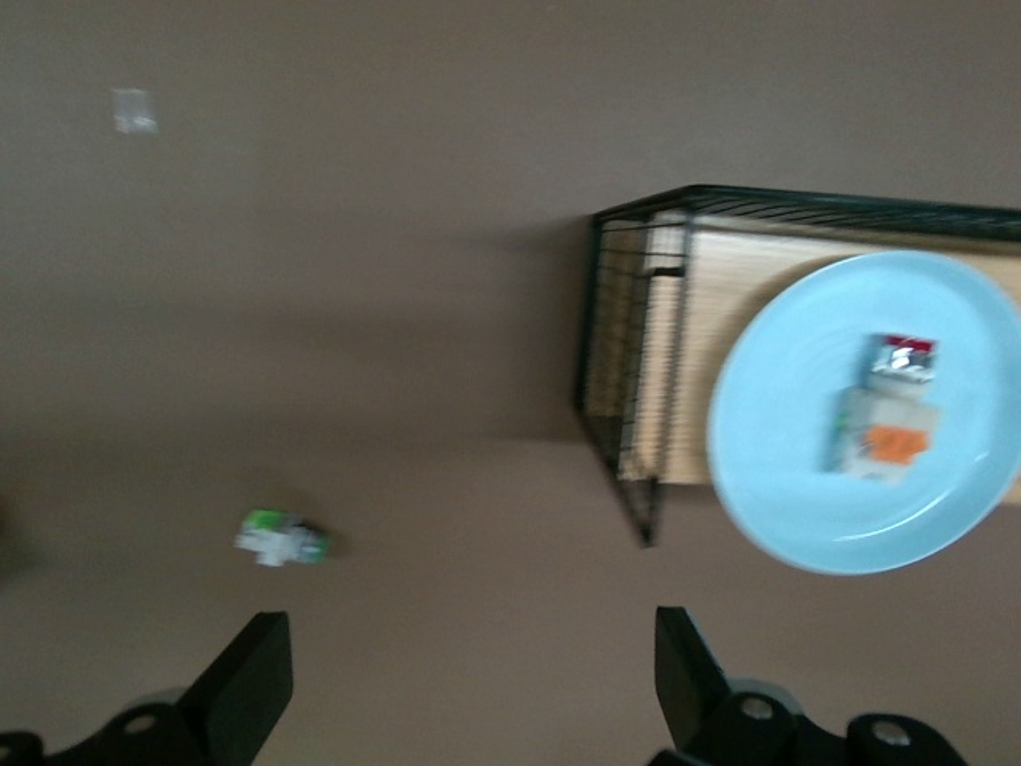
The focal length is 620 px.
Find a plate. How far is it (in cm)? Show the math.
Position in the image: (820, 519)
Edge pixels: (864, 256), (864, 572)
Size in pixels = 572 - 256 = 316 px
Real size ≈ 18.8 cm
Distance from the camera = focal length · real size / size in pixels = 620 · 18.8 / 316 = 36.9 cm
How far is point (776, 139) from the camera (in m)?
0.470
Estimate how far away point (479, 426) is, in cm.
51.7
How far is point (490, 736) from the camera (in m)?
0.593
